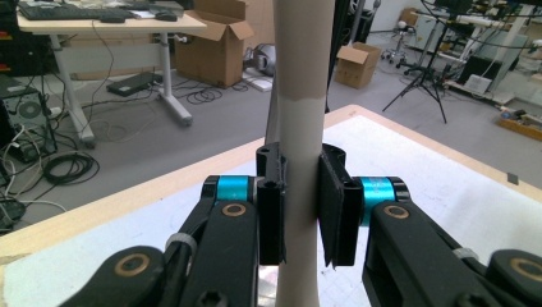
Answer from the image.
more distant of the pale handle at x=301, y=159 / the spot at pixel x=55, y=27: The spot at pixel x=55, y=27.
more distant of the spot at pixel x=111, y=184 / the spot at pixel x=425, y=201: The spot at pixel x=111, y=184.
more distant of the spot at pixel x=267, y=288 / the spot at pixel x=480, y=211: The spot at pixel x=480, y=211.
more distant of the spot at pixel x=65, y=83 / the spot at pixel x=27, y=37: The spot at pixel x=27, y=37.
